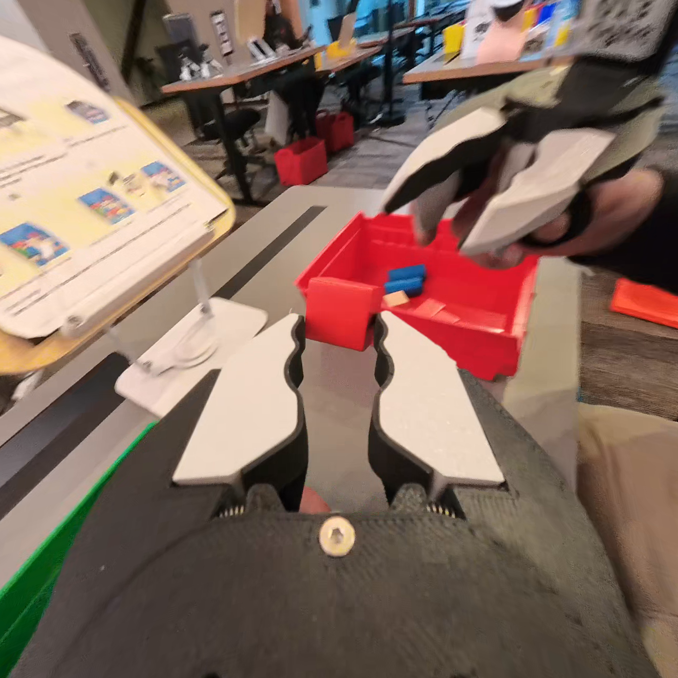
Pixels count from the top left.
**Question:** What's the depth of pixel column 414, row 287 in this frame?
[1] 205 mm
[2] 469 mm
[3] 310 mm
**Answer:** [2]

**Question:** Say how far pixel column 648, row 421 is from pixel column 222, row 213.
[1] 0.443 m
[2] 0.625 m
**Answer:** [2]

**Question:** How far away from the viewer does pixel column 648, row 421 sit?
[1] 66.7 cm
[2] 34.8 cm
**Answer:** [2]

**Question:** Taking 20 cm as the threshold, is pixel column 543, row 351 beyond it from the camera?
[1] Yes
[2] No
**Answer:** [1]

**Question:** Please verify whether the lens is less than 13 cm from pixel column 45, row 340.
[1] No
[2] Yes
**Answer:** [1]

